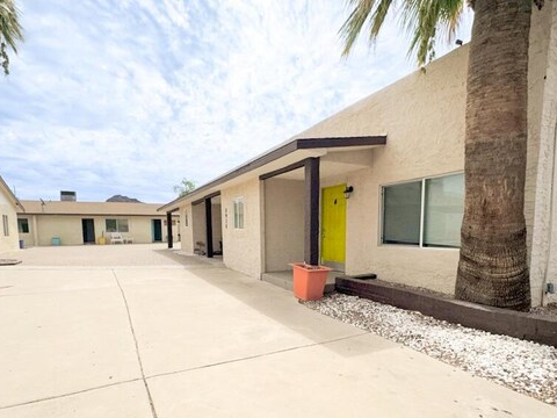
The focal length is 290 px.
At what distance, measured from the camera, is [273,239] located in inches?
326

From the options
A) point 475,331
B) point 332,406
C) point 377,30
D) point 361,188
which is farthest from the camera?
point 361,188

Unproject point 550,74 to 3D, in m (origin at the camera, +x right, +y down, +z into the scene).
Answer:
(3.88, -1.92, 4.28)

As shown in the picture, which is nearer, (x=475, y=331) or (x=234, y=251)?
(x=475, y=331)

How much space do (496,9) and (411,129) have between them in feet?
6.86

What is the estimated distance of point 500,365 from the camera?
10.2ft

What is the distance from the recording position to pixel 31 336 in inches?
151

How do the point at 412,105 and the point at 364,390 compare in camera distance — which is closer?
the point at 364,390

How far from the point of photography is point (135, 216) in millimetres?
25910

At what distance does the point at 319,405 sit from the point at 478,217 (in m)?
3.32

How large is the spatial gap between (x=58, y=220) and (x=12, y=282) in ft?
65.2

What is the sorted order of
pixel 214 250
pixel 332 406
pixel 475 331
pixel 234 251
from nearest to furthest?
pixel 332 406 < pixel 475 331 < pixel 234 251 < pixel 214 250

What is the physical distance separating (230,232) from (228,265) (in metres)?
1.24

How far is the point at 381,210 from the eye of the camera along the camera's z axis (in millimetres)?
6389

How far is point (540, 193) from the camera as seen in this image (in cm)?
429

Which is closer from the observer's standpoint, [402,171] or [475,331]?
[475,331]

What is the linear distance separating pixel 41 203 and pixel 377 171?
2954cm

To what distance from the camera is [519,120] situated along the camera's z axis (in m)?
3.90

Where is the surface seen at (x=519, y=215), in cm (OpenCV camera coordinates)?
(317, 8, 393)

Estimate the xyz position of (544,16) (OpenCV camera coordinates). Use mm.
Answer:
(3753, -2720, 4227)

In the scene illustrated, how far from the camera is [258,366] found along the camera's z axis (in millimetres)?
3100

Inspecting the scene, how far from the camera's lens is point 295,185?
341 inches

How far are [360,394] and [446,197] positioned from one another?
3.95 meters
